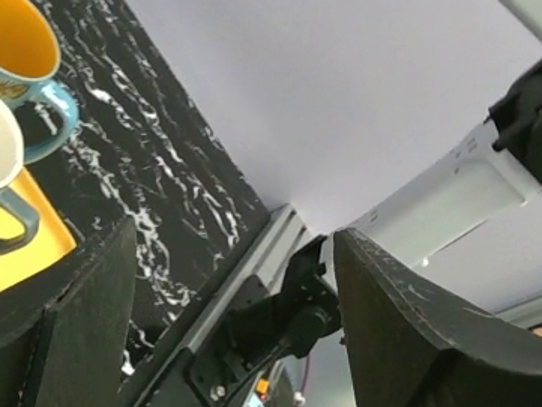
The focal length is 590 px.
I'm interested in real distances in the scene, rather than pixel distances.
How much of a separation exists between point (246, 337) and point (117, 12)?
1.468 ft

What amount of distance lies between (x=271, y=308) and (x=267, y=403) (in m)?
0.120

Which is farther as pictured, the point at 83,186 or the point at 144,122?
the point at 144,122

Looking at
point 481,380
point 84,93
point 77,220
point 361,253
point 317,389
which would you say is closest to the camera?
point 481,380

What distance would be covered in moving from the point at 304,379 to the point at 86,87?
41.4cm

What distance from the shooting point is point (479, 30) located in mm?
736

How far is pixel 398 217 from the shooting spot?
50.4 cm

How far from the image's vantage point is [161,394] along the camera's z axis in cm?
50.9

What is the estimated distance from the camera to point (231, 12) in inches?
31.96

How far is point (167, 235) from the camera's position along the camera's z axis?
620 mm

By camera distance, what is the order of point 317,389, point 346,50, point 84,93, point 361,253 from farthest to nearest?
point 346,50 > point 317,389 > point 84,93 > point 361,253

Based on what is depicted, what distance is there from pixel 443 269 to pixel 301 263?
0.376 meters

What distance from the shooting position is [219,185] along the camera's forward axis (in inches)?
29.93

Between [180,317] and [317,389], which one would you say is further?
[317,389]

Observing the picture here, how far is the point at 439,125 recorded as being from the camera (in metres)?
0.799

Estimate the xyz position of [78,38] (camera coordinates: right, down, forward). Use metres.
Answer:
(-0.219, -0.189, 0.647)

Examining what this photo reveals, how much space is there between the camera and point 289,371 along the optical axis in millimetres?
685

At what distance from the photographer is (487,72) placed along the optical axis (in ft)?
2.477

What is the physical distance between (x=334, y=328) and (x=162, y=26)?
19.73 inches

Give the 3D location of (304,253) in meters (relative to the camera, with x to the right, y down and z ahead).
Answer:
(0.032, 0.049, 0.591)

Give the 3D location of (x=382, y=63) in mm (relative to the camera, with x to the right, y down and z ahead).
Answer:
(150, -189, 786)

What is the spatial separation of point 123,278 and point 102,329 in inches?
0.82

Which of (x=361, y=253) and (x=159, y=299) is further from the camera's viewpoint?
(x=159, y=299)
